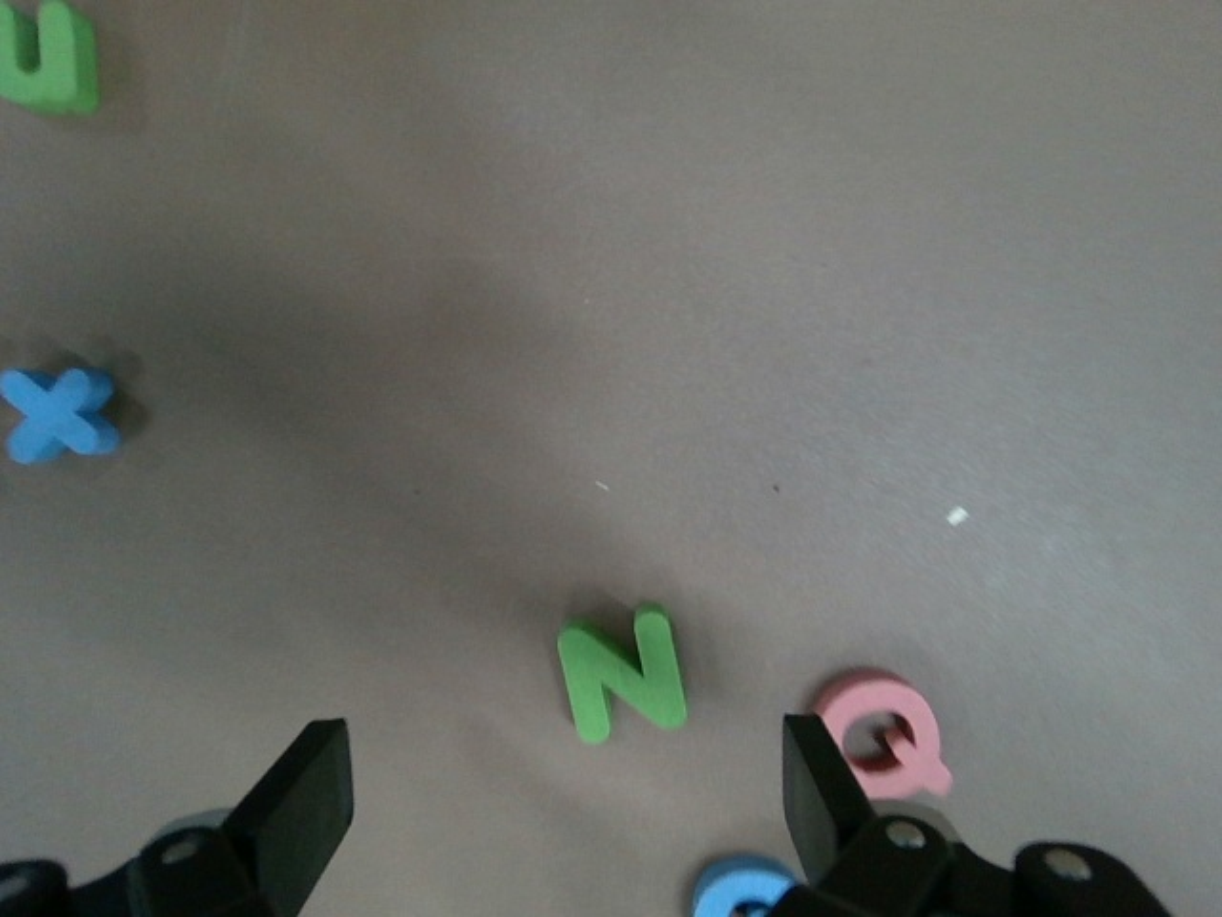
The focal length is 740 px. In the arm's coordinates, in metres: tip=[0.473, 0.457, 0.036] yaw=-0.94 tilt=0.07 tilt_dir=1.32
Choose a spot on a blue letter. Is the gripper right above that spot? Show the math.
Blue letter: pixel (745, 889)
Going straight down, the gripper lands at: (578, 681)
Error right in the picture ≈ 0.043 m
Error up in the picture ≈ -0.058 m
Picture right, in the arm's axes = (cos(yaw), sin(yaw)) = (cos(-0.94), sin(-0.94)) = (0.590, -0.808)
Picture up, in the arm's axes = (-sin(yaw), cos(yaw)) = (0.808, 0.590)
Move = error right × picture right + error up × picture up = 0.043 × (0.590, -0.808) + (-0.058) × (0.808, 0.590) = (-0.021, -0.069) m
Target = tip + move = (0.473, 0.457) + (-0.021, -0.069) = (0.452, 0.388) m
Length of the move = √((-0.021)² + (-0.069)²) = 0.072 m
Lined up (within 0.02 m)? 0.072 ≥ 0.02, so no
